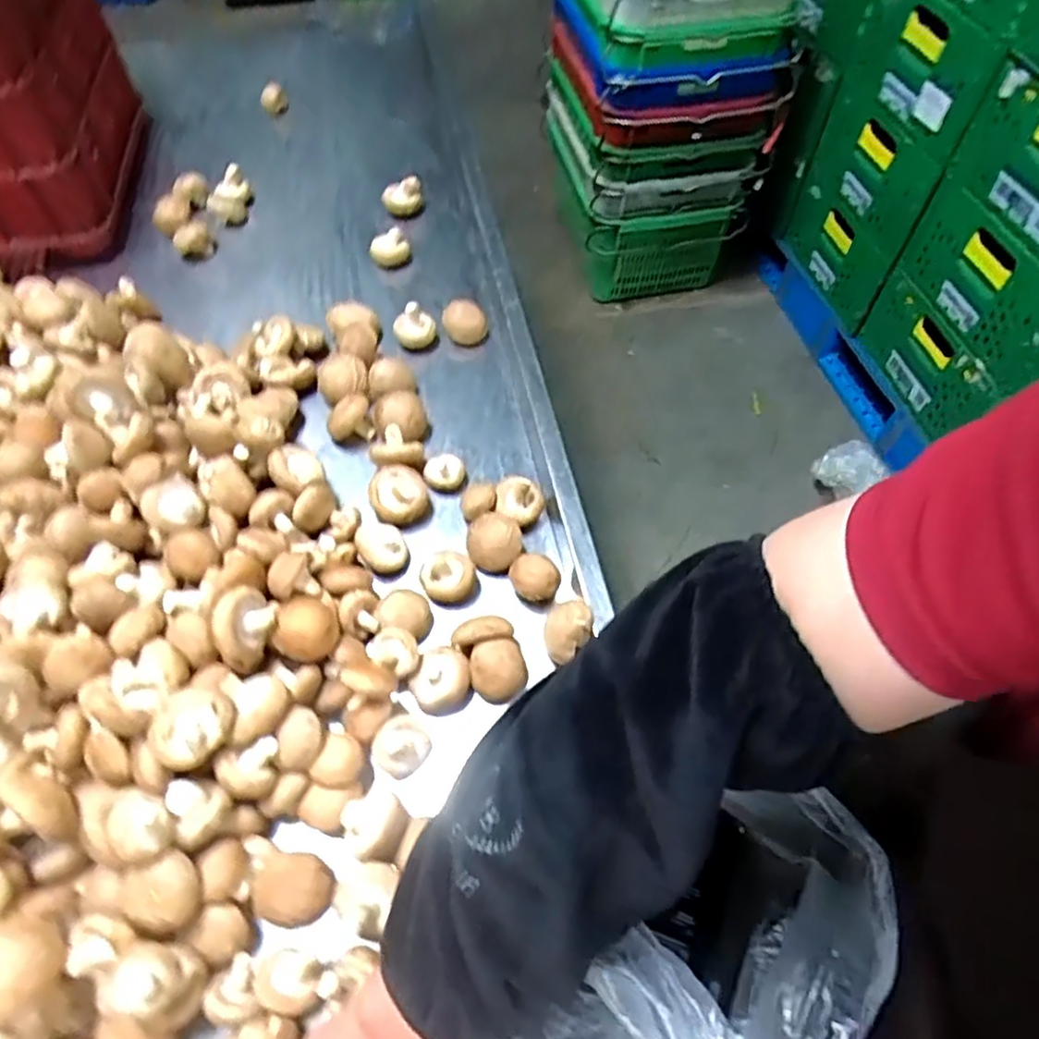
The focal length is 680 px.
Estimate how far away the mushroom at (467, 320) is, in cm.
78.8
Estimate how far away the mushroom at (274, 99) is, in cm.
107.7
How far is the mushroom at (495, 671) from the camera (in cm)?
55.9
